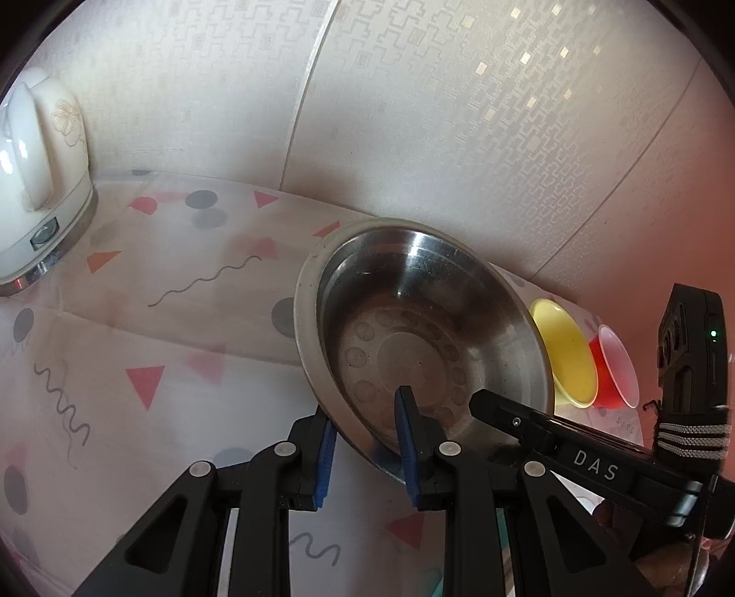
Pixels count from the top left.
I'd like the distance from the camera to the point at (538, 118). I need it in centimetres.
18.7 cm
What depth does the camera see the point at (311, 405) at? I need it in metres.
0.154 m
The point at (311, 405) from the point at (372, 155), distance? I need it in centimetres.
22.4 cm
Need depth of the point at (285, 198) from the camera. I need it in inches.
9.7 in
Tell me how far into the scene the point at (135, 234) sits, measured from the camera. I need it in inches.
6.4 in
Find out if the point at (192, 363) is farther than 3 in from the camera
yes
